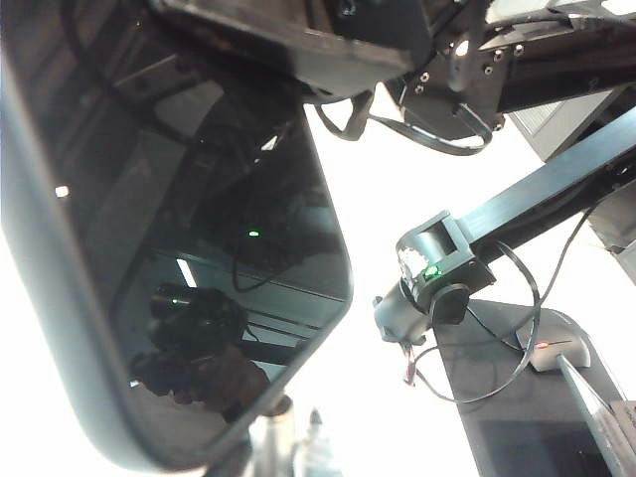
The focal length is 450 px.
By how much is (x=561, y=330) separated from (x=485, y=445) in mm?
246

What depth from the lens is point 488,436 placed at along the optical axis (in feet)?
1.524

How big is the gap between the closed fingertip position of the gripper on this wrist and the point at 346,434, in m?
0.341

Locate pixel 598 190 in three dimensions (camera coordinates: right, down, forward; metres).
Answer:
(0.236, -0.043, 0.393)

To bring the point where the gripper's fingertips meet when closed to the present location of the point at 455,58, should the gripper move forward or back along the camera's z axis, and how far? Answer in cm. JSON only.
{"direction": "forward", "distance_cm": 15.3}

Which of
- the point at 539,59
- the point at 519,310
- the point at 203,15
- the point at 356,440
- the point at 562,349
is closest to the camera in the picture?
the point at 203,15

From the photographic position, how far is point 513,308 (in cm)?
65.6

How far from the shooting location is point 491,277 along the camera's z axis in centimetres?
42.5

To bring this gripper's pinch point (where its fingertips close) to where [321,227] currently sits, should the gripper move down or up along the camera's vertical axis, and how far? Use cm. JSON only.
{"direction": "up", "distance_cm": 4.1}

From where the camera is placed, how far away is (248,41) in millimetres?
87

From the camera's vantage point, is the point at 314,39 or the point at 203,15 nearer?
the point at 203,15

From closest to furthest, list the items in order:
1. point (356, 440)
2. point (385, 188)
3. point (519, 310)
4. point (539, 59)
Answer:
point (539, 59)
point (356, 440)
point (519, 310)
point (385, 188)

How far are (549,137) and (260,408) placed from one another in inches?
197.42

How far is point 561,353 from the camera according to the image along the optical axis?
0.585 metres

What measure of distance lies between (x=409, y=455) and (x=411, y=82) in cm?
33.0

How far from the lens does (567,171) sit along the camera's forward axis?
382mm

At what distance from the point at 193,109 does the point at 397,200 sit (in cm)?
68.3

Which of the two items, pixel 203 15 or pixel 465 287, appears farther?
pixel 465 287

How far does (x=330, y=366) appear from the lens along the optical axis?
444 mm

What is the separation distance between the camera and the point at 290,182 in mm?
102

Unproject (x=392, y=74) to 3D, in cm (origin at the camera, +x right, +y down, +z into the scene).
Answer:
(1.9, -4.8, 13.2)

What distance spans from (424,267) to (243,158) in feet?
1.143

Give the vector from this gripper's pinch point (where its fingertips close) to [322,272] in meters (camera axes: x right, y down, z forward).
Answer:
(0.008, -0.030, 0.008)

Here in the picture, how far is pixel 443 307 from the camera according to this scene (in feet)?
1.414

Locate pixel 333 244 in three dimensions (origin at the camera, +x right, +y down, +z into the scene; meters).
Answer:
(0.002, 0.001, 0.109)

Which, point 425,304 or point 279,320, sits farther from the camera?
point 425,304

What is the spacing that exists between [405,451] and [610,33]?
0.364m
